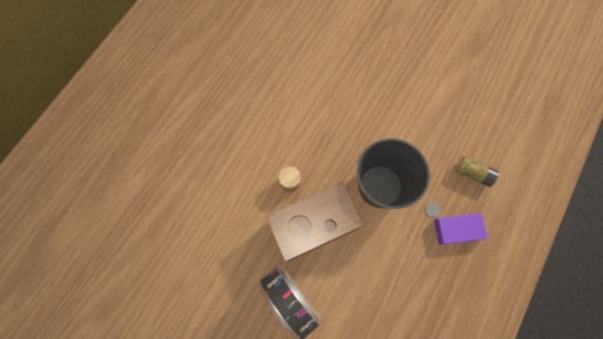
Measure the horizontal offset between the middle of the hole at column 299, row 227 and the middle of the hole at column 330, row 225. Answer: 3.8 centimetres
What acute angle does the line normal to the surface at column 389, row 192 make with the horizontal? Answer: 90 deg
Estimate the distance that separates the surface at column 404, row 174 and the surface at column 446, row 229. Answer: 9.0 centimetres
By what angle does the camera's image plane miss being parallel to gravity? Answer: 75 deg
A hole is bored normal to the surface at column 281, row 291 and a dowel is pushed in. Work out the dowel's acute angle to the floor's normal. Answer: 23 deg
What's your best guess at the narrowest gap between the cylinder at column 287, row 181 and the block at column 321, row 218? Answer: 2.5 centimetres
